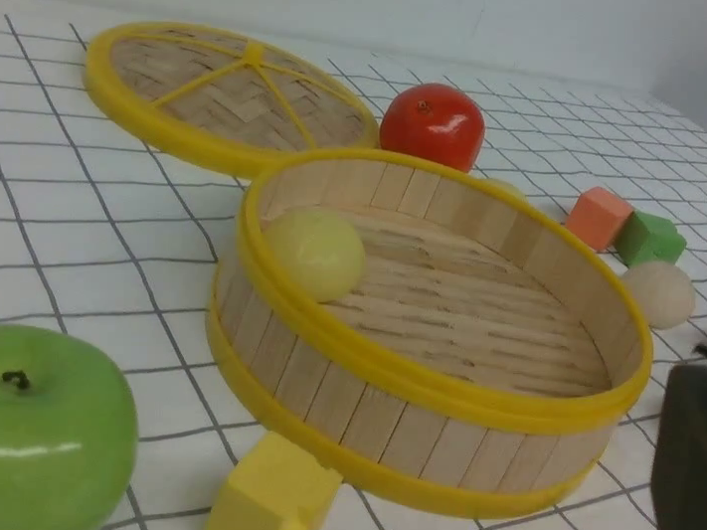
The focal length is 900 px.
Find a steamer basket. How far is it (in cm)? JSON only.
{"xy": [376, 367], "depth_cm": 36.2}
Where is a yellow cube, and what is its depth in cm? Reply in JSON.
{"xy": [278, 489], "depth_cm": 32.4}
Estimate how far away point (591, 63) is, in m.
1.093
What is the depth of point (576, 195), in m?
0.774
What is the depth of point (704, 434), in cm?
9.8
